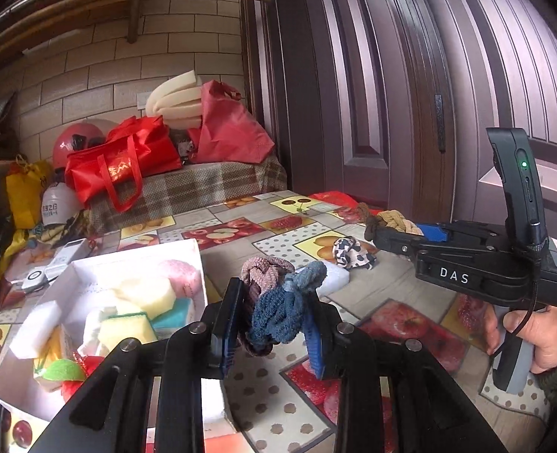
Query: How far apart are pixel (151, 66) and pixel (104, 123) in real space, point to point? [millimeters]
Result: Roughly 384 millimeters
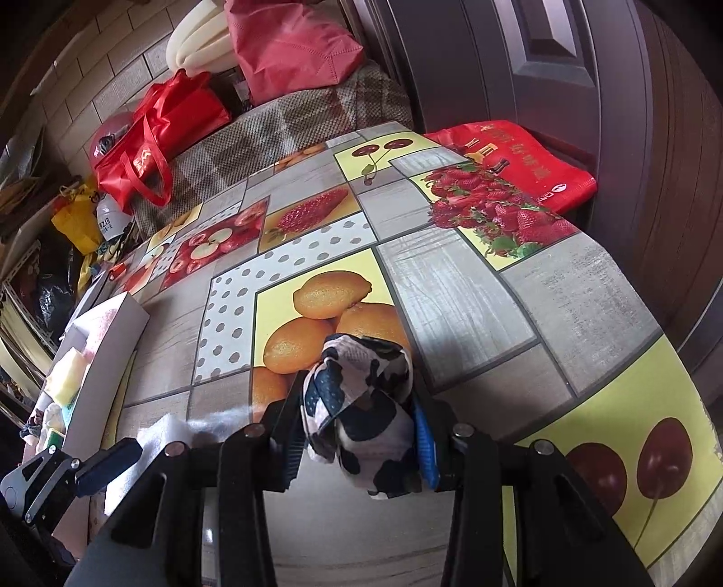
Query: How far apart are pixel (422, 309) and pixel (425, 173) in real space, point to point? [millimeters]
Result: Roughly 168 millimeters
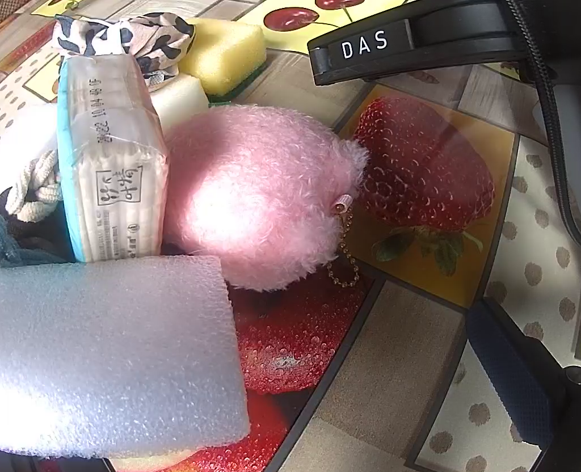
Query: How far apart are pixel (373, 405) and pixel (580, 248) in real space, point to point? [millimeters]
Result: Roughly 115 millimeters
